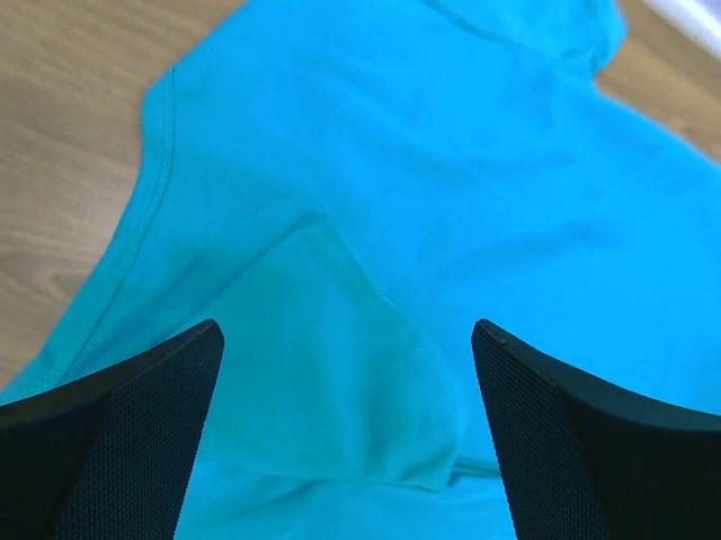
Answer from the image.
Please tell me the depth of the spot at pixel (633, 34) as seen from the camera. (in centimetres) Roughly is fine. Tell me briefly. Maybe 30 cm.
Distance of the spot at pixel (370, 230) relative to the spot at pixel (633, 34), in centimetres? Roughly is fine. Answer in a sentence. It's about 24 cm.
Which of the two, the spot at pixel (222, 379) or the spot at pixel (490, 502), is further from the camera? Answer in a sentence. The spot at pixel (490, 502) is deeper.
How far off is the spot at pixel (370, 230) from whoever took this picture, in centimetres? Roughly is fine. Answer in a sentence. The camera is 24 cm from the spot at pixel (370, 230).
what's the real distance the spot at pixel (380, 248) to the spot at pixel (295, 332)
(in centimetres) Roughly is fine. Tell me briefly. 6 cm
